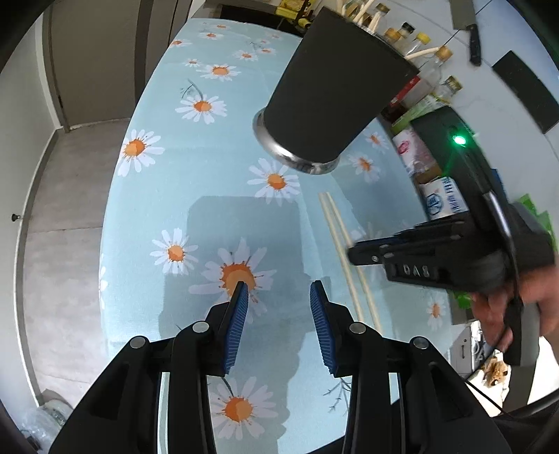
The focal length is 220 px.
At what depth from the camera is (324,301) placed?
0.329ft

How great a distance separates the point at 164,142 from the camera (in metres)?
0.178

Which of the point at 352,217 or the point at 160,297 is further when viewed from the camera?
the point at 352,217

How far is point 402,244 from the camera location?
5.63 inches

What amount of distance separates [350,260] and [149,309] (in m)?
0.184

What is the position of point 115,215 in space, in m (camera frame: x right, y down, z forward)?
(-0.135, -0.015, 0.138)

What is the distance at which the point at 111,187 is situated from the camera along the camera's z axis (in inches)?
5.67

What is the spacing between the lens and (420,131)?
0.306ft

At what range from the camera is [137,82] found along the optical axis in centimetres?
83.0

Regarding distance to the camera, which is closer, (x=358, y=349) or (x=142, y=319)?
(x=358, y=349)

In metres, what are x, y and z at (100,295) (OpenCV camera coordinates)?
(-0.135, 0.046, 0.115)

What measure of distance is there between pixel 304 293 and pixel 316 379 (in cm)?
8.0

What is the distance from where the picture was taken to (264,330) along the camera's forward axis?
6.12 inches

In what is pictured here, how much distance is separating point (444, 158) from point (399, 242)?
0.097 meters

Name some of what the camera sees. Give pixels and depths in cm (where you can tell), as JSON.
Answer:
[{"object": "chopsticks", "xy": [339, 251], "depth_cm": 21.0}, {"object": "knife", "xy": [468, 24]}]

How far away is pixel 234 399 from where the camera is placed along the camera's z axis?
125 mm

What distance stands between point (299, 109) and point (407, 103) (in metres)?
0.376
